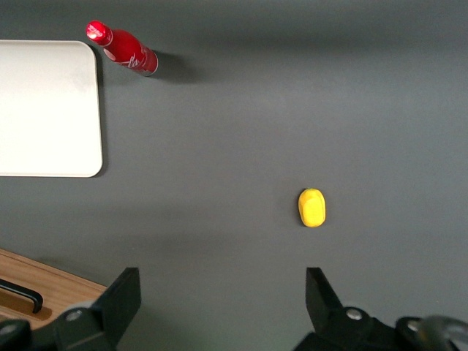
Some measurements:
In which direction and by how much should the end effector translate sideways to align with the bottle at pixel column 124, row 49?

Just about 0.163 m left.

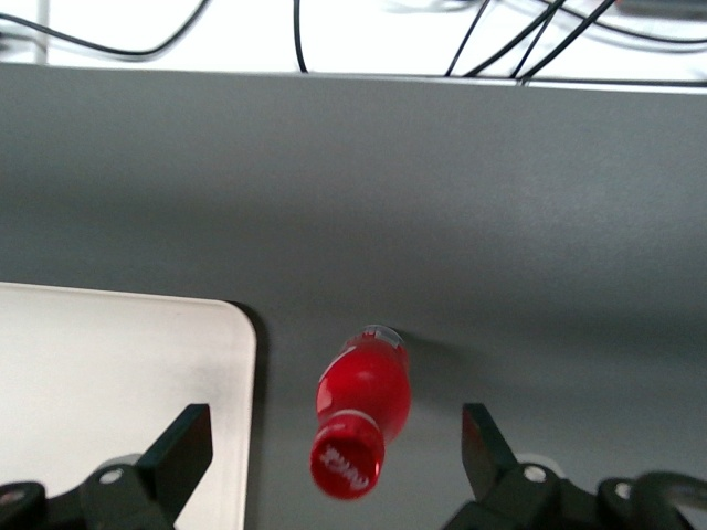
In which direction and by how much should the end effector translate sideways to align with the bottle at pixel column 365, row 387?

Just about 0.013 m right.

